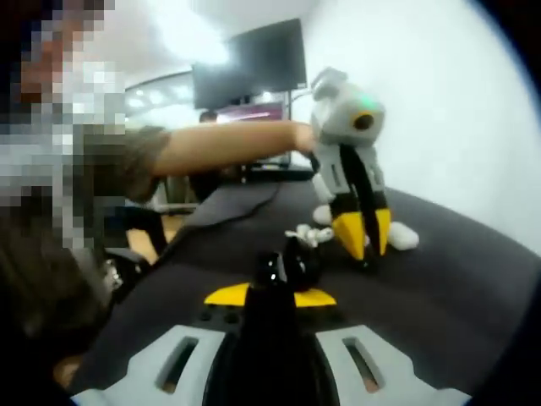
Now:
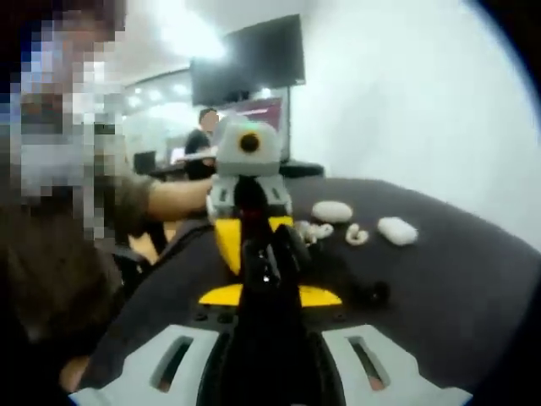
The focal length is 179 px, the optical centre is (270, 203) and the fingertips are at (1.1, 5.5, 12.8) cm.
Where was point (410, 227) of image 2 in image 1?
[412, 232]
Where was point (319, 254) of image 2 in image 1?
[319, 257]
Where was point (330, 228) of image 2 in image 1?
[331, 232]
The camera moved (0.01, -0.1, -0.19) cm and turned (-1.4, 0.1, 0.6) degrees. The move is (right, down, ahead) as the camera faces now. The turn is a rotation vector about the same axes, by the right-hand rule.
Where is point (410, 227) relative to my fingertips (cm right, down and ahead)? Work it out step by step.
Same point in image 1: (412, 232)
Lens distortion: too large to triangulate
Estimated depth ≈ 18.5 cm
Right of the camera ≈ 18.8 cm
Down from the camera ≈ 3.2 cm
Offset = (right, down, depth) - fingertips = (18.8, 3.2, 18.5) - (1.1, 5.5, 12.8) = (17.7, -2.3, 5.7) cm
If I closed now, would that point be between the fingertips? no
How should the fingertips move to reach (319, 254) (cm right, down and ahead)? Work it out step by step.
Same point in image 1: (319, 257)
Lens distortion: small
With the camera's turn undone = (319, 257) rotated by (1.4, -0.1, -0.6) degrees = (319, 252)
Disparity in y = 252 - 254 = -2 px, too small to triangulate
Estimated depth ≈ 18.4 cm
Right of the camera ≈ 5.3 cm
Down from the camera ≈ 5.5 cm
Offset = (right, down, depth) - fingertips = (5.3, 5.5, 18.4) - (1.1, 5.5, 12.8) = (4.2, 0.0, 5.6) cm
If I closed now, would that point be between the fingertips? no
